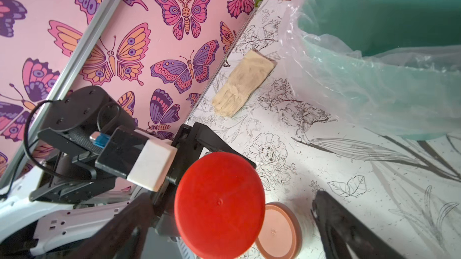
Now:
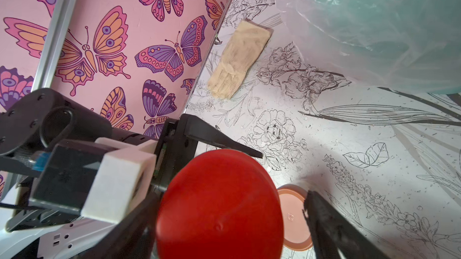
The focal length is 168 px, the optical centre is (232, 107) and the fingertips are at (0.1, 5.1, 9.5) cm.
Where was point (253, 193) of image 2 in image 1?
[247, 182]
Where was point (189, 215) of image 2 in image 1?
[200, 191]
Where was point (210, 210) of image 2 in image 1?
[215, 189]
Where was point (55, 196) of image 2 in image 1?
[112, 163]
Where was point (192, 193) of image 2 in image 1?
[203, 176]
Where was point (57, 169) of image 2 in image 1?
[116, 144]
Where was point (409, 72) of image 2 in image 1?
[374, 117]
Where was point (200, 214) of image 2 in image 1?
[207, 191]
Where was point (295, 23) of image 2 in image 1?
[292, 67]
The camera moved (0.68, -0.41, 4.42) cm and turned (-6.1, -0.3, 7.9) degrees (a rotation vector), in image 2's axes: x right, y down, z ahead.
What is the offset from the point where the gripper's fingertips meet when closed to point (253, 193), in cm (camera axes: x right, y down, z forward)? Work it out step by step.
Match in image 1: (247, 182)
Lens distortion: small
Corrected for the turn = (247, 182) rotated by (6.1, 0.3, -7.9) degrees = (256, 159)
Parallax in y = 159 - 193 = -34 px
Pixels from centre = 159 - 107 = 52 px
Depth = (focal length * move down - pixels from centre * move ahead) / parallax = (168 * (-0.41) - 52 * 4.42) / (-34) = (-68.88 - 229.84) / (-34) = -298.72 / (-34) = 8.8 cm
Right of the camera: about 1.1 cm
Down from the camera: about 4.2 cm
From the fingertips = (right, down, depth) - fingertips = (1.1, 4.2, 8.8) - (0.1, 5.1, 9.5) = (1.0, -0.9, -0.7) cm
Between the fingers? maybe
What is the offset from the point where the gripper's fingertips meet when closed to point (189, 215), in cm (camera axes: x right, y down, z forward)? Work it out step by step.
Match in image 1: (200, 191)
Lens distortion: small
Corrected for the turn = (200, 191) rotated by (6.1, 0.3, -7.9) degrees = (212, 173)
Parallax in y = 173 - 215 = -42 px
Pixels from centre = 173 - 107 = 66 px
Depth = (focal length * move down - pixels from centre * move ahead) / parallax = (168 * (-0.41) - 66 * 4.42) / (-42) = (-68.88 - 291.72) / (-42) = -360.6 / (-42) = 8.6 cm
Right of the camera: about -2.2 cm
Down from the camera: about 5.2 cm
From the fingertips = (right, down, depth) - fingertips = (-2.2, 5.2, 8.6) - (0.1, 5.1, 9.5) = (-2.3, 0.1, -0.9) cm
Between the fingers? maybe
